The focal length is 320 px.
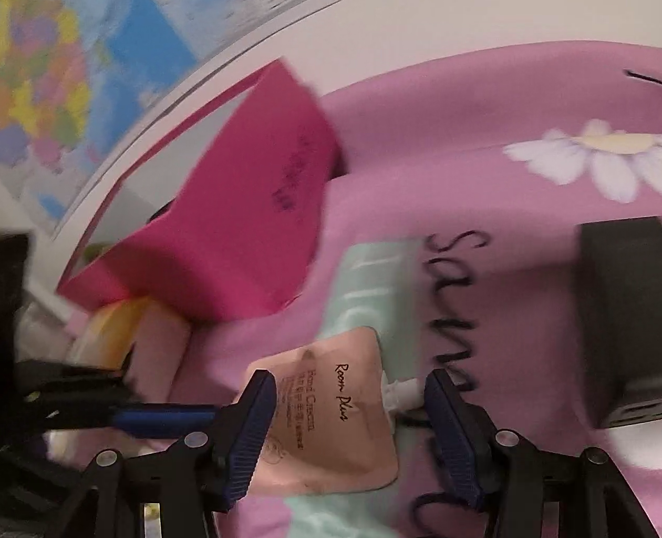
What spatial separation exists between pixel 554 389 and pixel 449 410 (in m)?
0.047

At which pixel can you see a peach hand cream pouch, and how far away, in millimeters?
(328, 423), 129 millimeters

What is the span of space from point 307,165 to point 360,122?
7.2cm

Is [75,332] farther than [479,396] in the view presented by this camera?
Yes

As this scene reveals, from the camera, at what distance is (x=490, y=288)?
13.1cm

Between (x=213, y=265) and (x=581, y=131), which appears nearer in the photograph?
(x=213, y=265)

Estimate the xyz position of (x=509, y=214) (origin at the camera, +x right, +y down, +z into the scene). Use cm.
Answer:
(9.4, -3.0, 15.3)

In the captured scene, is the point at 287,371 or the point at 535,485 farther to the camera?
the point at 287,371

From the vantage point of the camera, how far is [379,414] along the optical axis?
0.400 ft

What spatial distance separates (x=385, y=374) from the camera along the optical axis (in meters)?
0.132

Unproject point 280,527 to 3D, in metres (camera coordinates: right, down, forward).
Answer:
(-0.024, 0.109, 0.105)

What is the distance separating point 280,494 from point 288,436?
0.093ft

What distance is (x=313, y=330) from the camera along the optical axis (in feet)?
0.541

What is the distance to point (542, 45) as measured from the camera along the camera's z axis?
0.543 ft

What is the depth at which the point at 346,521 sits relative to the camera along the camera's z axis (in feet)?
0.314

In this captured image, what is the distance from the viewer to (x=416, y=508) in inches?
3.45

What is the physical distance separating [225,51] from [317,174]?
167 millimetres

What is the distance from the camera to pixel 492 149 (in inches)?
7.55
